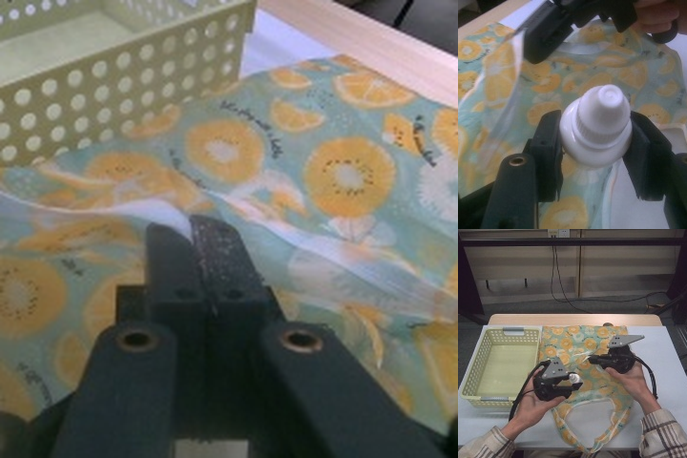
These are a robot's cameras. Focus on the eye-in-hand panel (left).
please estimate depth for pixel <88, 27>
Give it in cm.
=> About 44.0 centimeters.
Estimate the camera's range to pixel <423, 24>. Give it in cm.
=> About 192.4 centimeters.
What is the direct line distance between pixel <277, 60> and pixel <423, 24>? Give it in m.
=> About 1.733 meters.
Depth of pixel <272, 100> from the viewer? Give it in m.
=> About 0.329 meters.
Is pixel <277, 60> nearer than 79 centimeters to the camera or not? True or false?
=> True.
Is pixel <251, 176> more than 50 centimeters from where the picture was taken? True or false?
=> False.
